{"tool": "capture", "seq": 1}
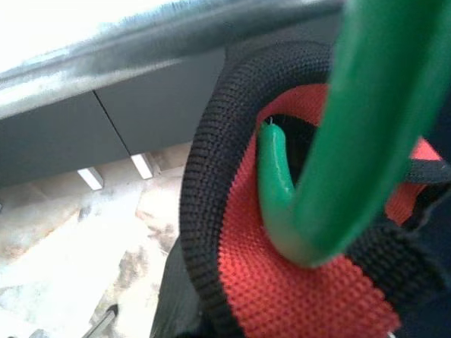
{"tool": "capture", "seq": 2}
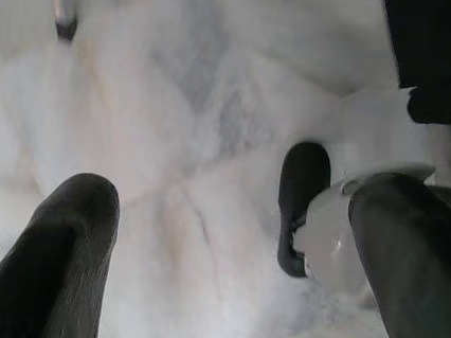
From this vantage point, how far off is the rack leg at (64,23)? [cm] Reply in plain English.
I'd estimate 57.5 cm.
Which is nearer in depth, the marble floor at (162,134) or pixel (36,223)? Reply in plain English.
I'd say pixel (36,223).
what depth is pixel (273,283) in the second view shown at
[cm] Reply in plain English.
Approximately 61.6 cm.
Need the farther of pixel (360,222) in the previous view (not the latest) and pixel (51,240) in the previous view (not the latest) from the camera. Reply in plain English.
That's pixel (51,240) in the previous view (not the latest).
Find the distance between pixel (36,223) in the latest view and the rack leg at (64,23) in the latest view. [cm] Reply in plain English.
roughly 57.4 cm
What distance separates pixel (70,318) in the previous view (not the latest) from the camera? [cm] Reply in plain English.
Close to 79.8 cm.
